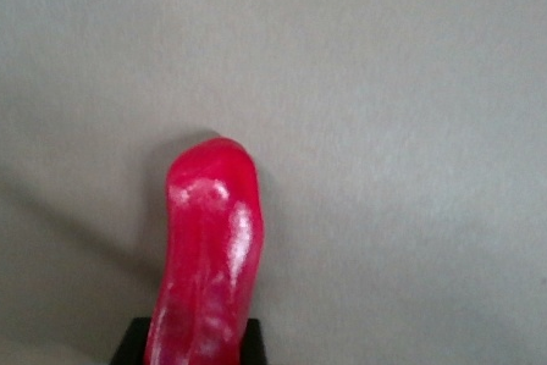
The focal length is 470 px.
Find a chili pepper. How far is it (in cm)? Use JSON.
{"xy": [203, 278], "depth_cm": 12.6}
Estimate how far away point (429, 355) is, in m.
0.16
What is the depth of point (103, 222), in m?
0.15
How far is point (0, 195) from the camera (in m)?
0.14
